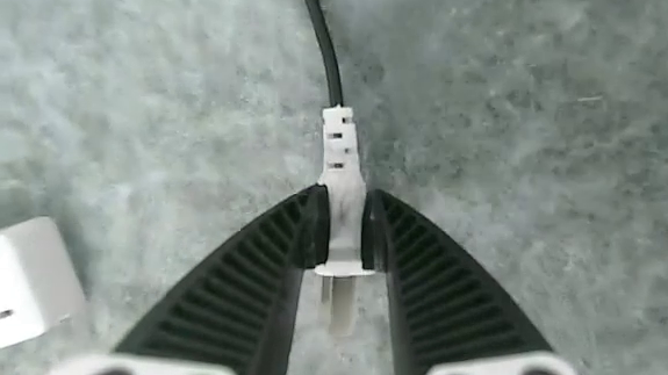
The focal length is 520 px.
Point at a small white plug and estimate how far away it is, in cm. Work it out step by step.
Position in the image: (41, 294)
Opposite edges: (10, 226), (44, 331)
Apparent span = √((44 − 10)² + (331 − 226)²) = 110 px
Actual span ≈ 3.0 cm
Depth = focal length × actual span / apparent span = 520 × 3.0 / 110 = 14.2 cm
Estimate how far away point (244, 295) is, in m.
0.090
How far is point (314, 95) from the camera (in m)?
0.141
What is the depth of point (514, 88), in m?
0.133
